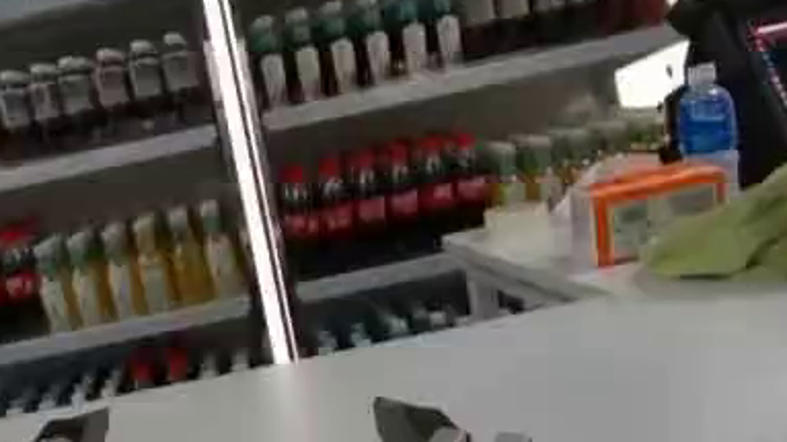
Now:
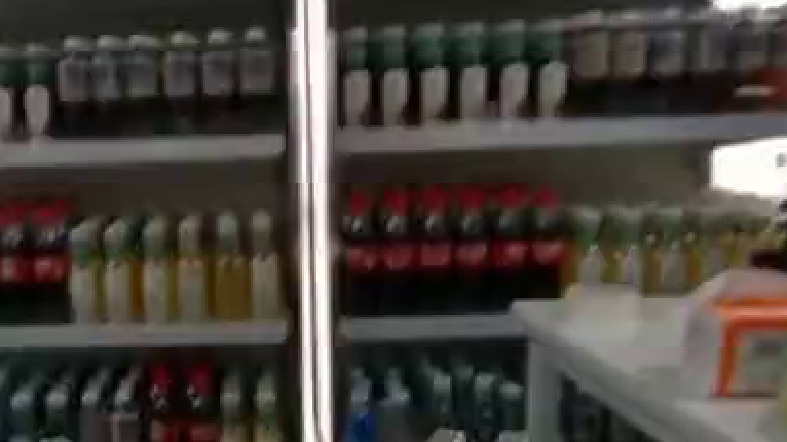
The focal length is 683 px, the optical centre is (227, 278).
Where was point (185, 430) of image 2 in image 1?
hidden
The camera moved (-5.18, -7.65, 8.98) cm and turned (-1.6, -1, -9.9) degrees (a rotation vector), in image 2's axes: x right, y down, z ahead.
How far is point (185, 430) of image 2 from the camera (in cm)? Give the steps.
In image 1: hidden, so can't triangulate
Depth ≈ 131.2 cm
